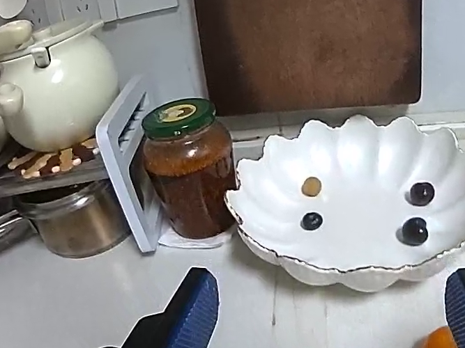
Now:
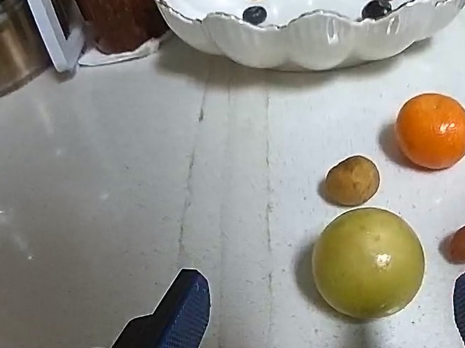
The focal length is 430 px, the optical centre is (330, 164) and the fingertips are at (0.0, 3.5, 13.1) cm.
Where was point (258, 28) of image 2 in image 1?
[315, 250]
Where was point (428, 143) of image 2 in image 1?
out of view
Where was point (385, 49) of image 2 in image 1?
[419, 275]
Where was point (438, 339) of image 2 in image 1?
out of view
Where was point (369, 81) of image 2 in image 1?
[406, 295]
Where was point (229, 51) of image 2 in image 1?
[294, 274]
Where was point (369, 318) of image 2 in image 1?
out of view
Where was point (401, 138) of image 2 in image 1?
out of view
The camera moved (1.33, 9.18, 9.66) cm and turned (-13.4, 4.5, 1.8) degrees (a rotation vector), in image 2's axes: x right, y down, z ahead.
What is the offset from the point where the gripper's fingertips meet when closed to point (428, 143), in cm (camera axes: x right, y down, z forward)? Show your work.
Match in image 1: out of view, so can't triangulate
Depth: about 23.1 cm
Right of the camera = (x - centre x) * depth / focal length = (428 - 330) * 23.1 / 430 = 5.3 cm
Down from the camera = (y - centre y) * depth / focal length = (143 - 164) * 23.1 / 430 = -1.1 cm
Offset = (right, down, depth) - fingertips = (5.3, -1.1, 23.1) - (0.0, 3.5, 13.1) = (5.3, -4.6, 10.0) cm
Would closing now pinch that exact spot? no
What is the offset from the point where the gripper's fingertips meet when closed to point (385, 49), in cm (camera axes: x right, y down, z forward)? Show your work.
Match in image 1: (419, 275)
Lens distortion: too large to triangulate
Depth: about 29.2 cm
Right of the camera: about 3.8 cm
Down from the camera: about -8.1 cm
Offset = (right, down, depth) - fingertips = (3.8, -8.1, 29.2) - (0.0, 3.5, 13.1) = (3.8, -11.6, 16.1) cm
Would closing now pinch that exact spot? no
